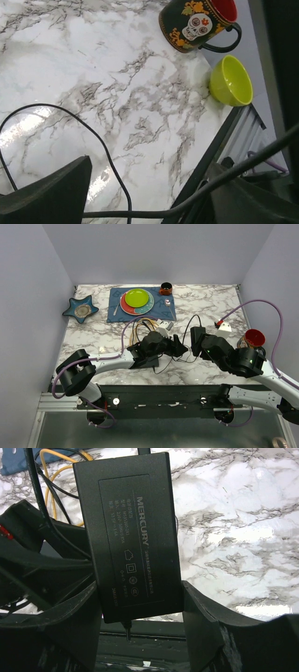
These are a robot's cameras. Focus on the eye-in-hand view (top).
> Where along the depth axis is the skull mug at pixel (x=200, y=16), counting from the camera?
41.3 cm.
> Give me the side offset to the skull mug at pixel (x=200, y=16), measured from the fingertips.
7.9 cm to the right.
